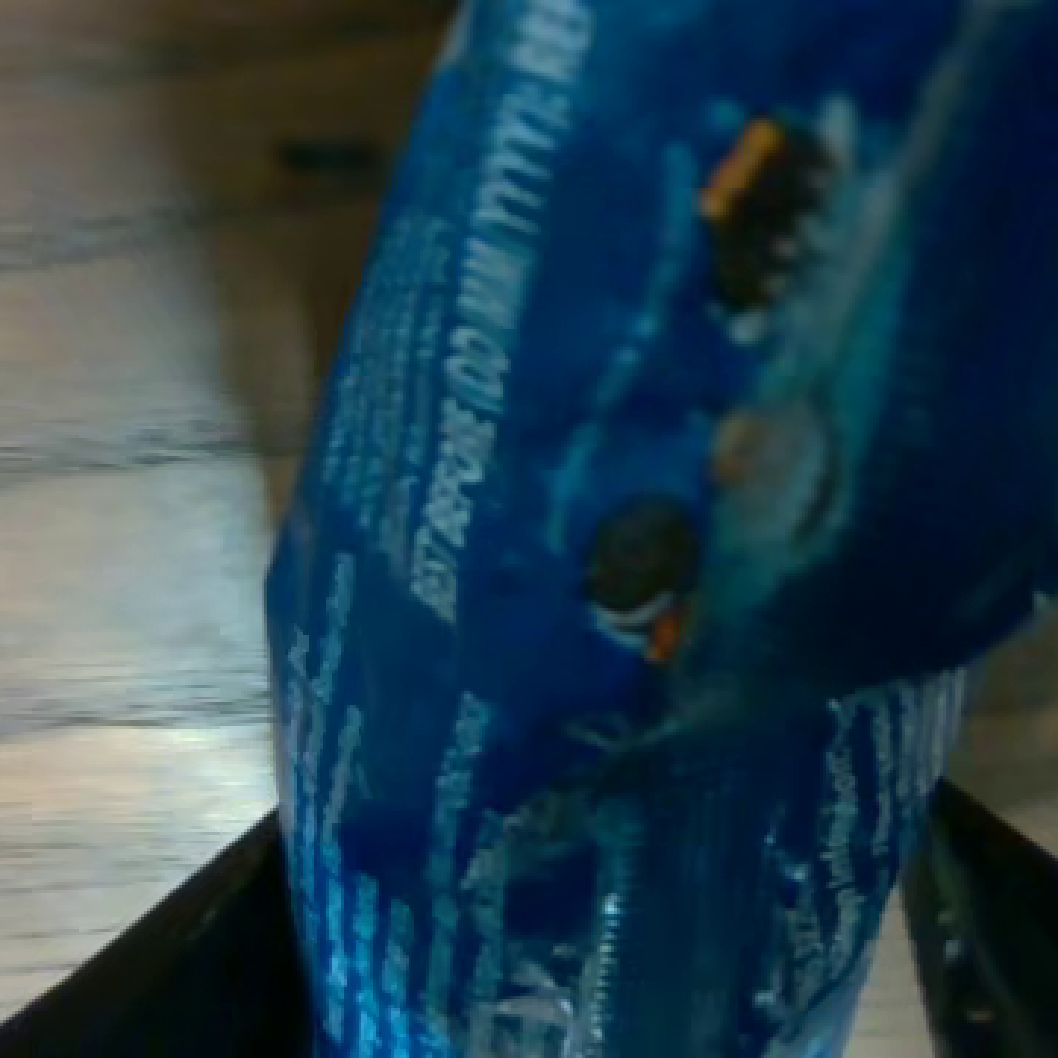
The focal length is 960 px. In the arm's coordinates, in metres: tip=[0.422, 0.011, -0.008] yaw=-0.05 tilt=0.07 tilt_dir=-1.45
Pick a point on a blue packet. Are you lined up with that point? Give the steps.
Blue packet: pixel (650, 412)
Spot straight below the gripper: (586, 852)
Error right in the image ≈ 0.004 m
Error up in the image ≈ 0.056 m
Image right, in the arm's axes = (cos(yaw), sin(yaw)) = (cos(-0.05), sin(-0.05)) = (0.999, -0.050)
Image up, in the arm's axes = (-sin(yaw), cos(yaw)) = (0.050, 0.999)
Move = error right × image right + error up × image up = 0.004 × (0.999, -0.050) + 0.056 × (0.050, 0.999) = (0.007, 0.056) m
Goal = tip + move = (0.422, 0.011) + (0.007, 0.056) = (0.429, 0.067) m
Length of the move = √(0.007² + 0.056²) = 0.056 m
Lined up (within 0.02 m)? 0.056 ≥ 0.02, so no
